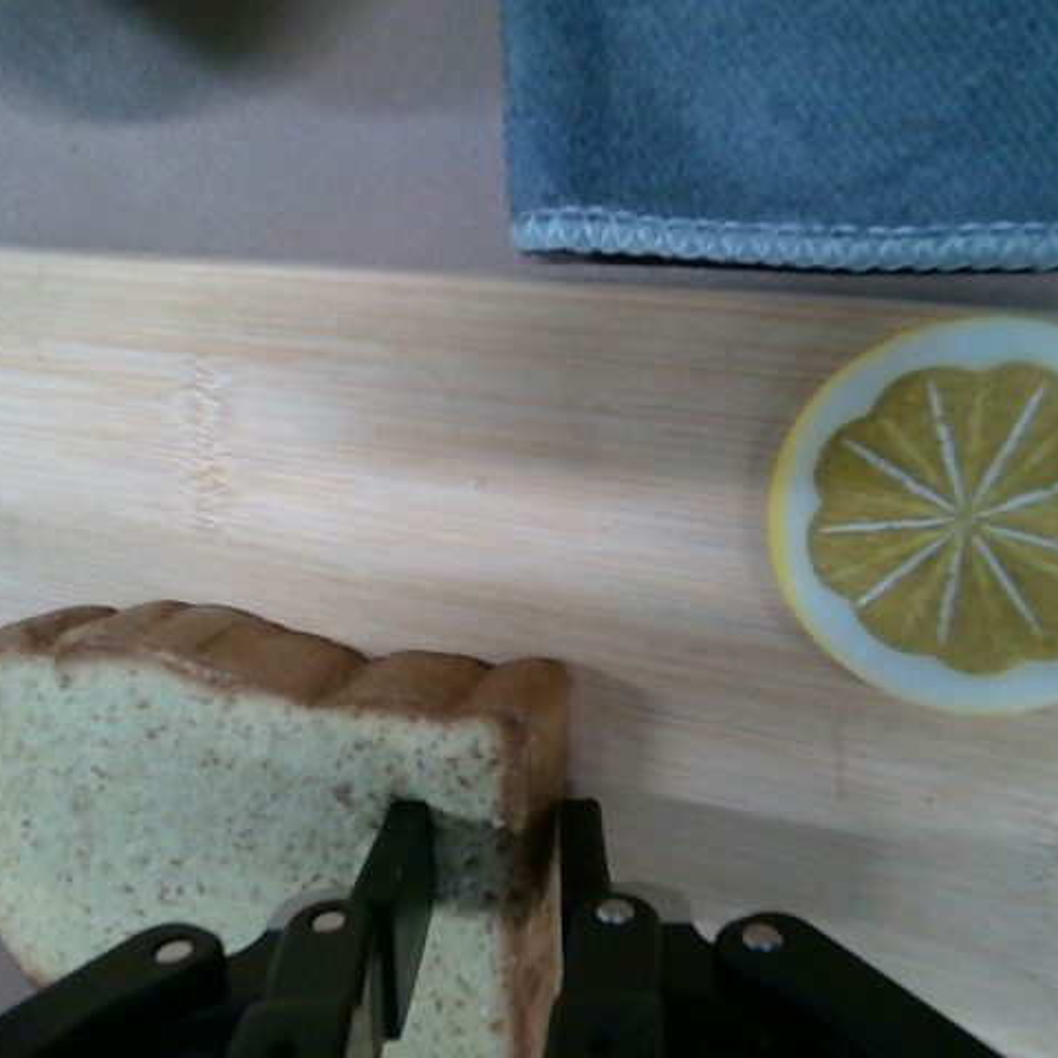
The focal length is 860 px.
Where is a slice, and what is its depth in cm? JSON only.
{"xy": [997, 501], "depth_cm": 11.9}
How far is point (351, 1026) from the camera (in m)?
0.091
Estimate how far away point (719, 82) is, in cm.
12.6
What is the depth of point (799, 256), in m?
0.127
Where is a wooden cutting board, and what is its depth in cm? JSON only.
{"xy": [488, 468], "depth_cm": 14.8}
